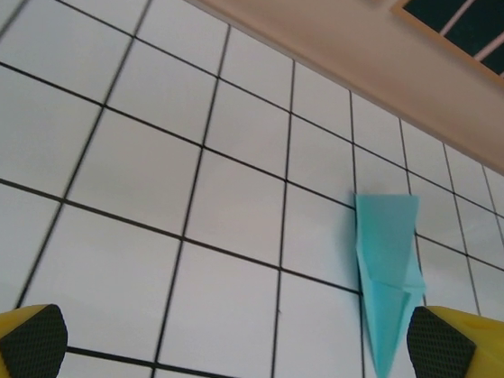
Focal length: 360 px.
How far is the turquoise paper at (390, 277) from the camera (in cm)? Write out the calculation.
True size ≈ 16.4 cm
Opposite edges: (385, 195), (396, 348)
Apparent size = √((396 - 385)² + (348 - 195)²) = 153 px
Distance = focal length × true size / apparent size = 360 × 16.4 / 153 = 38.6 cm
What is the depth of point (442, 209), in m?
0.51
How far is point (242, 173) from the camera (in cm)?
36.7
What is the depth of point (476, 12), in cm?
44.3
